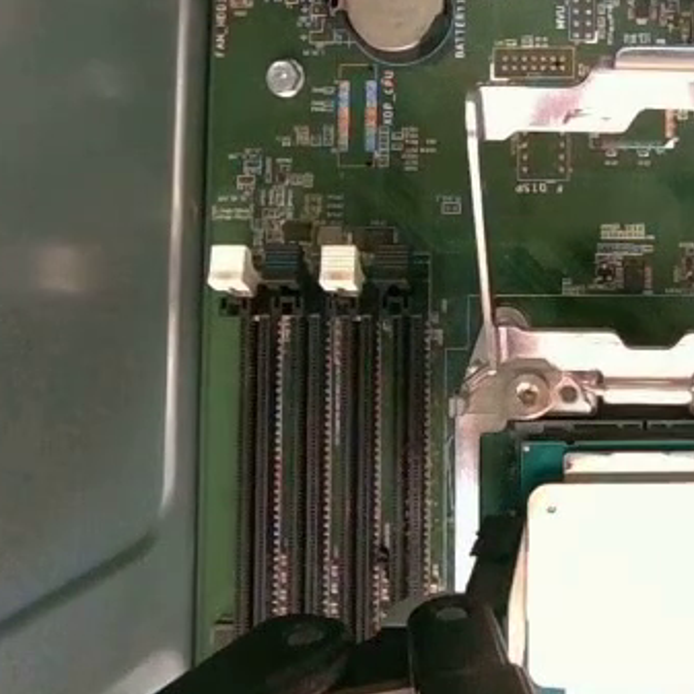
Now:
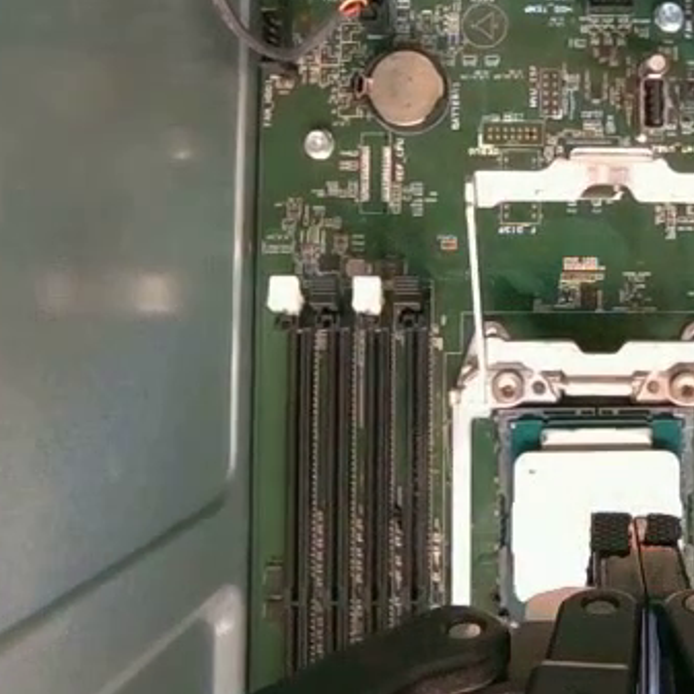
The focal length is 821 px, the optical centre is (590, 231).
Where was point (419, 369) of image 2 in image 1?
[411, 369]
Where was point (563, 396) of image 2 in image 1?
[600, 405]
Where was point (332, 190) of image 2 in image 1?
[301, 137]
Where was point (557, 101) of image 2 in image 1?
[591, 22]
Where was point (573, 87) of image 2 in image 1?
[612, 3]
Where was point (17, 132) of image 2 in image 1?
out of view
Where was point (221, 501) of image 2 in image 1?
[154, 537]
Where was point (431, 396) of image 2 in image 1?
[428, 404]
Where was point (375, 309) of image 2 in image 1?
[351, 288]
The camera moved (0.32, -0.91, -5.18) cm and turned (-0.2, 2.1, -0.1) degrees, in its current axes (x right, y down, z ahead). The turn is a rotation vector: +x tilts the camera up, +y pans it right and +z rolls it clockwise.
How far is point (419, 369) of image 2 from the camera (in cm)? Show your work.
Same point in image 1: (411, 369)
Lens distortion: small
Without the rotation = (411, 369) rotated by (0.2, -2.1, 0.1) degrees = (379, 367)
Shift in x = 379 - 419 = -40 px
Pixels from centre = 379 - 590 = -211 px
Depth = (focal length × move right - pixels from centre × move ahead) / shift = (821 × 0.32 - (-211) × (-5.18)) / (-40) = (262.72 - 1092.98) / (-40) = -830.26 / (-40) = 20.8 cm
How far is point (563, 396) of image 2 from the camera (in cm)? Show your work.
Same point in image 1: (600, 405)
Lens distortion: small
Without the rotation = (600, 405) rotated by (0.2, -2.1, 0.1) degrees = (570, 402)
Shift in x = 570 - 563 = 7 px, too small to triangulate
Depth ≈ 21.6 cm
